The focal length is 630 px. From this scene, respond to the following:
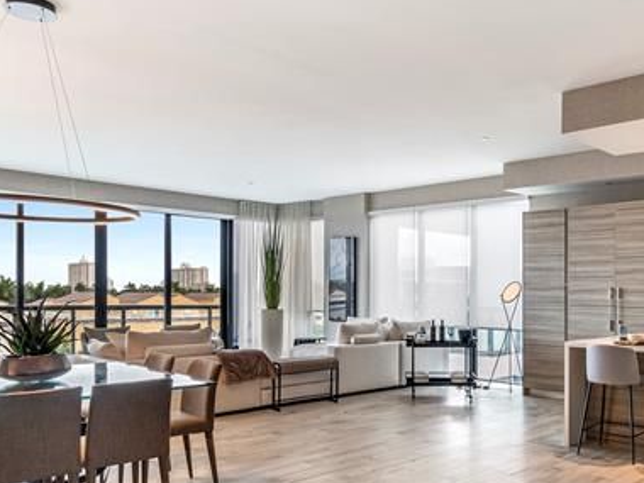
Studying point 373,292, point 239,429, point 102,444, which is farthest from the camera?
point 373,292

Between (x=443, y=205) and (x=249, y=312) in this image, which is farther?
(x=249, y=312)

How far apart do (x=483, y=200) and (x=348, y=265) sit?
8.82 feet

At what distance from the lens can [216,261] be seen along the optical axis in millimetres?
11873

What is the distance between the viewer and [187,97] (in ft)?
18.5

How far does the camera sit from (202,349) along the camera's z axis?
23.5 feet

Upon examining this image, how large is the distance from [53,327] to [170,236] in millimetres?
7216

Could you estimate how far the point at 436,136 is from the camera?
6.58m

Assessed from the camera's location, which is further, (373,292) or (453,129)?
(373,292)

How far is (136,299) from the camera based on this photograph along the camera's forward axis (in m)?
10.9

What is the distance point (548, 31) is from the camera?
384 cm

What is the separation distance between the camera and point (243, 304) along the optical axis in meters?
11.7

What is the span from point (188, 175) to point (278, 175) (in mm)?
1255

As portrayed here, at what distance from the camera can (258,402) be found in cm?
688

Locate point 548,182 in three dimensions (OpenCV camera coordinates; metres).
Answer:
(2.67, -0.70, 7.20)

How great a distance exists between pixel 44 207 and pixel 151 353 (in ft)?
19.9

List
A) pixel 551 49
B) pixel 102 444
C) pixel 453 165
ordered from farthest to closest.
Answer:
1. pixel 453 165
2. pixel 551 49
3. pixel 102 444

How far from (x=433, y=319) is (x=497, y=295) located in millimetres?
1151

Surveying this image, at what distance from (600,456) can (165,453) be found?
10.6 feet

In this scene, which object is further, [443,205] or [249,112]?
[443,205]

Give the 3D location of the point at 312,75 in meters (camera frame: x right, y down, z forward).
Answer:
(-0.03, -1.21, 4.90)

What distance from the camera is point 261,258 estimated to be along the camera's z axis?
11.6 meters

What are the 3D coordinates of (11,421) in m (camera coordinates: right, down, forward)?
(-1.40, 0.84, 3.10)
